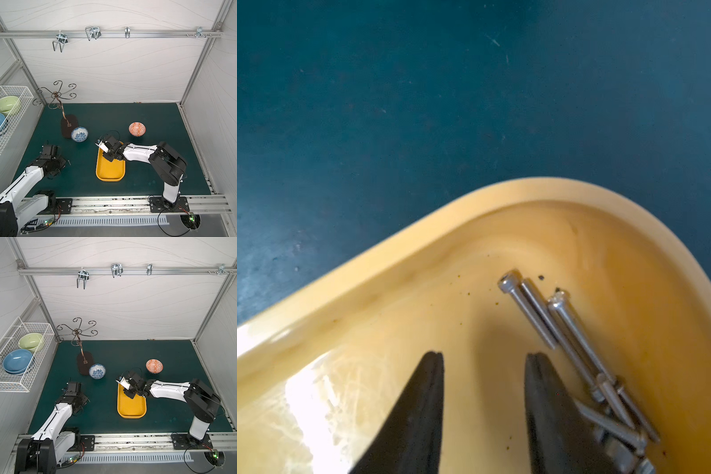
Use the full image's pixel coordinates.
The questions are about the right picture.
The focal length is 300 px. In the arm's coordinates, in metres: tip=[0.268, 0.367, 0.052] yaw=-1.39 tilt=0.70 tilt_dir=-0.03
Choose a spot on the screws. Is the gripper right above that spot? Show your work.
Screws: pixel (573, 325)
Spot straight below the gripper: (463, 346)
Offset right in the image ≈ 0.048 m
Offset up in the image ≈ 0.008 m
Image right, in the arm's axes = (cos(yaw), sin(yaw)) = (cos(-1.39), sin(-1.39)) = (0.180, -0.984)
Image up, in the arm's axes = (-sin(yaw), cos(yaw)) = (0.984, 0.180)
Move = offset right × image right + offset up × image up = 0.048 × (0.180, -0.984) + 0.008 × (0.984, 0.180) = (0.017, -0.046) m
Goal = tip + move = (0.268, 0.367) + (0.017, -0.046) = (0.285, 0.321) m
Length of the move = √(0.017² + (-0.046)²) = 0.049 m
Lined up (within 0.02 m)? 0.049 ≥ 0.02, so no
